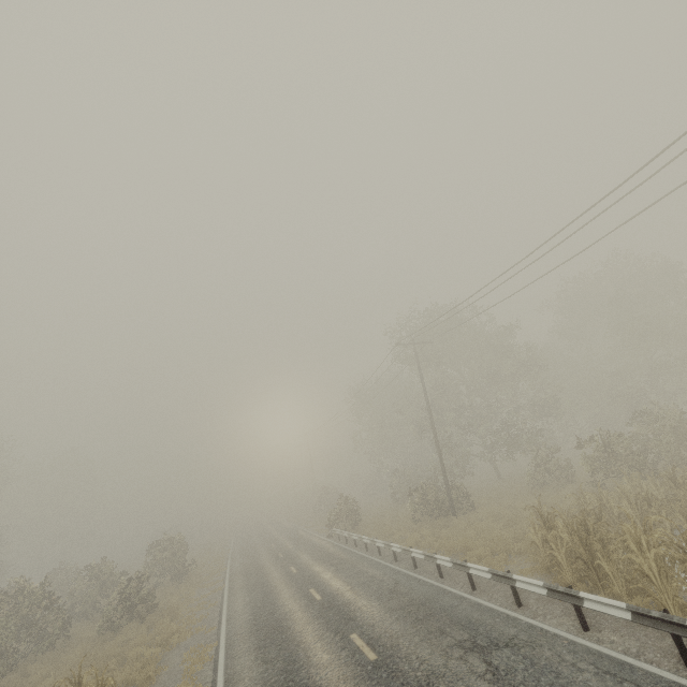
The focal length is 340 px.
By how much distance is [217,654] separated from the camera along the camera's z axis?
1148 centimetres

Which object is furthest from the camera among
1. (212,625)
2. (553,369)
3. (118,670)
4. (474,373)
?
(553,369)

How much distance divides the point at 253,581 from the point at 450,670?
51.0ft

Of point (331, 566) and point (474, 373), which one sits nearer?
point (331, 566)

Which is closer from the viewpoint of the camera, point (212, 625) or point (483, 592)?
point (483, 592)

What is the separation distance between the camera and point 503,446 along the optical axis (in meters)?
27.3

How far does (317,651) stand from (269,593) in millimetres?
7850

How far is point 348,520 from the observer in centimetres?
2777

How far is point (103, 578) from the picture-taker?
2223 cm

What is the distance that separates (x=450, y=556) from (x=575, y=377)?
28.4m

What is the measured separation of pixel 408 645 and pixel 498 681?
2.64 metres

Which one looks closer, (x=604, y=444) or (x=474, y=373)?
(x=604, y=444)

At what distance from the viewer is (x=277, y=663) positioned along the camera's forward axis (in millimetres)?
9453

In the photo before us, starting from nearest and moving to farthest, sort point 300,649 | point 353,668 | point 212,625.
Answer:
point 353,668
point 300,649
point 212,625

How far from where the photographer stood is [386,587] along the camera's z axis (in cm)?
1284

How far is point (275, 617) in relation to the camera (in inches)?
506

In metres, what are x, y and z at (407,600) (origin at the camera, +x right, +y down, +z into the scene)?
(2.09, 8.40, 11.22)

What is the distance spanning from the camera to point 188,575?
2498 centimetres

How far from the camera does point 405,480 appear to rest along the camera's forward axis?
111 ft
